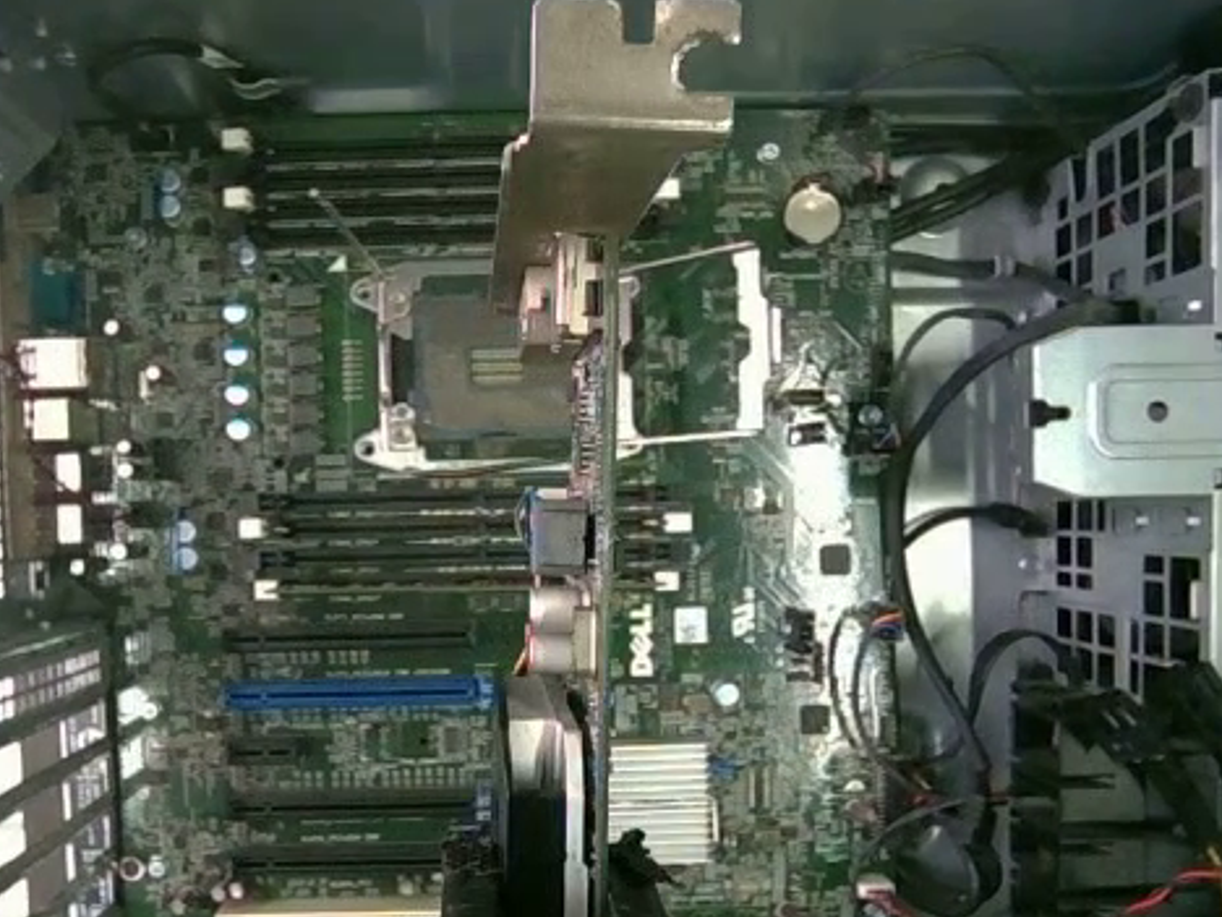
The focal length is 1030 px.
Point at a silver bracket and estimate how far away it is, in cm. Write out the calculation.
Location: (1150, 411)
Edges: (1184, 327), (1184, 495)
Size in pixels = 495 - 327 = 168 px
True size ≈ 4.7 cm
Depth = focal length * true size / size in pixels = 1030 * 4.7 / 168 = 28.8 cm
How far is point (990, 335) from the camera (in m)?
0.377
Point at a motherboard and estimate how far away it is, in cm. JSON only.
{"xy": [327, 450], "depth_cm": 37.0}
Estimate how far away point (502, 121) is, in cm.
36.4
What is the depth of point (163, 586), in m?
0.373
